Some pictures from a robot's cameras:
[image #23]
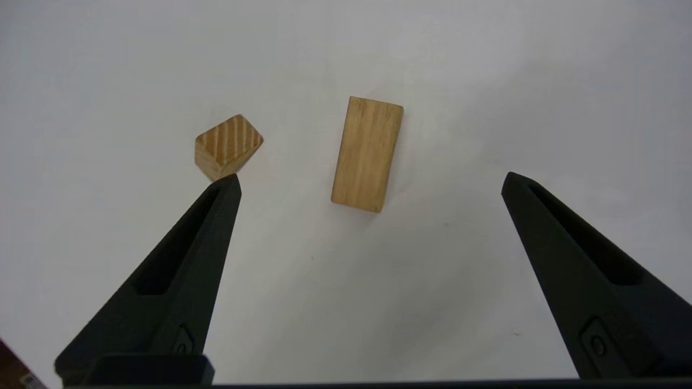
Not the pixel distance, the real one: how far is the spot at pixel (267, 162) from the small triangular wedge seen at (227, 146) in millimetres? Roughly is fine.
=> Measured point to point, the spot at pixel (267, 162) and the small triangular wedge seen at (227, 146) are 28 mm apart.
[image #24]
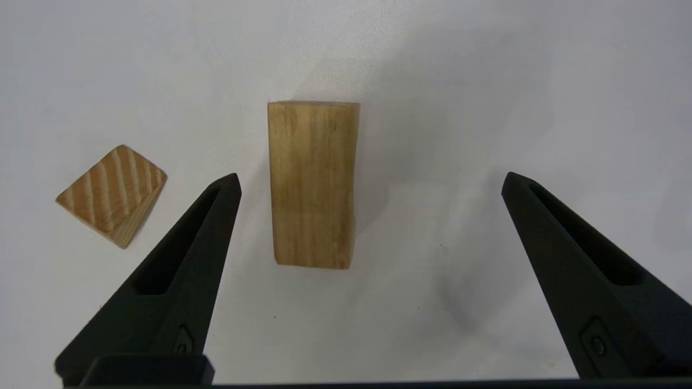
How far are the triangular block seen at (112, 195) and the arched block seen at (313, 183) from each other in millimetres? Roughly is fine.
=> The actual distance between the triangular block seen at (112, 195) and the arched block seen at (313, 183) is close to 90 mm.
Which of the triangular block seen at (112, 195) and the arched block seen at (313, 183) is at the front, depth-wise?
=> Comparing how far the triangular block seen at (112, 195) and the arched block seen at (313, 183) are from the camera, the nearer is the arched block.
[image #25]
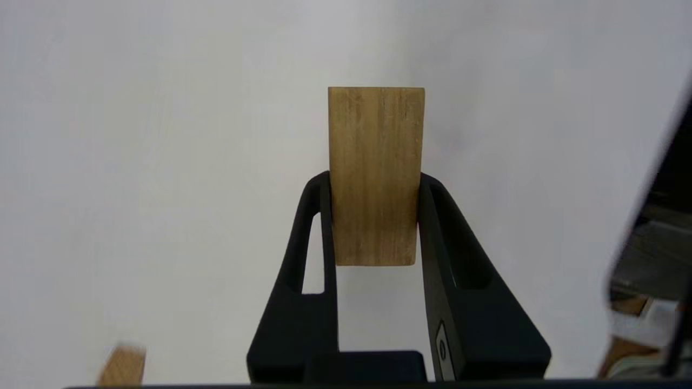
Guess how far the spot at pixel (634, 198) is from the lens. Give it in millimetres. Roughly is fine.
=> From where the picture was taken, the spot at pixel (634, 198) is about 261 mm away.
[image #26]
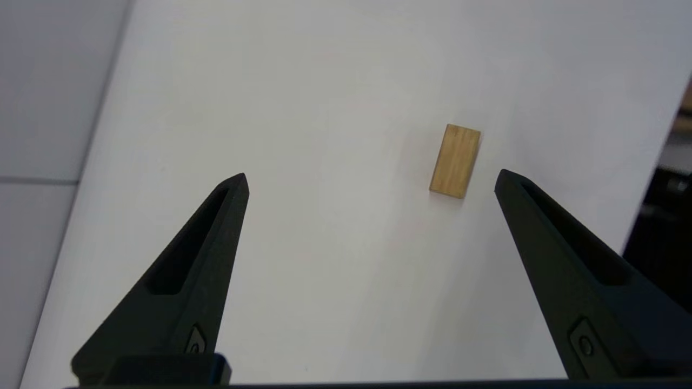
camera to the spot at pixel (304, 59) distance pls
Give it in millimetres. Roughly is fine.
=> From where the picture was taken, the spot at pixel (304, 59) is about 358 mm away.
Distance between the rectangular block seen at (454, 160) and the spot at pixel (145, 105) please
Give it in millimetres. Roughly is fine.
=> Between the rectangular block seen at (454, 160) and the spot at pixel (145, 105), the distance is 348 mm.
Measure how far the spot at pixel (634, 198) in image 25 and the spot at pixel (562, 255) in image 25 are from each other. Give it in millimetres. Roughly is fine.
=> The Euclidean distance from the spot at pixel (634, 198) in image 25 to the spot at pixel (562, 255) in image 25 measures 67 mm.
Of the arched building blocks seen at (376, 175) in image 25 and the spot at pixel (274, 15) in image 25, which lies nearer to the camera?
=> Of the arched building blocks seen at (376, 175) in image 25 and the spot at pixel (274, 15) in image 25, the one in front from the camera's view is the arched building blocks seen at (376, 175) in image 25.
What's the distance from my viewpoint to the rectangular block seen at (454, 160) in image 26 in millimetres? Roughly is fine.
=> Relative to the camera, the rectangular block seen at (454, 160) in image 26 sits at a depth of 294 mm.
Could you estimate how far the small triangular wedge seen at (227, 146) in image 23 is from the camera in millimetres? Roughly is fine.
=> In camera coordinates, the small triangular wedge seen at (227, 146) in image 23 has a depth of 218 mm.
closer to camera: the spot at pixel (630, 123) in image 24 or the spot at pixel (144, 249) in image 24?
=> Of the spot at pixel (630, 123) in image 24 and the spot at pixel (144, 249) in image 24, the camera is closer to the spot at pixel (630, 123) in image 24.
